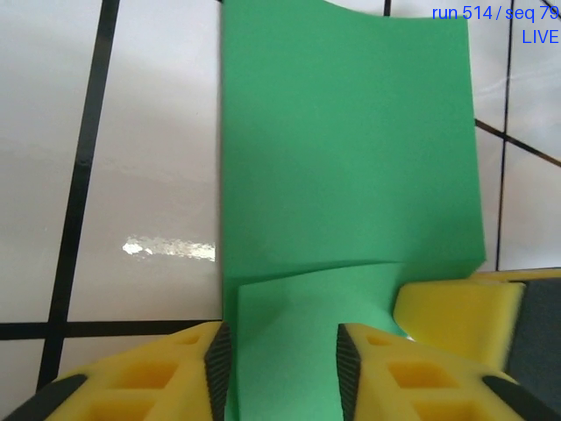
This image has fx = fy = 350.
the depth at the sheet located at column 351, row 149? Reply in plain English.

13.2 cm or so.

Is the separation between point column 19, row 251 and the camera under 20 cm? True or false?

true

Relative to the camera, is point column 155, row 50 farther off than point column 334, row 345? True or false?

false

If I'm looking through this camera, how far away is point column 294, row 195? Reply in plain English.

About 11.8 cm from the camera.

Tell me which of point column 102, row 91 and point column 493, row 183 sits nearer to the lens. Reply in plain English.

Point column 102, row 91, it seems.

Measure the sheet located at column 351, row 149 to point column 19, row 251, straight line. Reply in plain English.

Approximately 10.7 cm.

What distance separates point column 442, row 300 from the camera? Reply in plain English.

I'd say 11.4 cm.

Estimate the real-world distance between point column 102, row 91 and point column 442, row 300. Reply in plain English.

Somewhere around 11.9 cm.

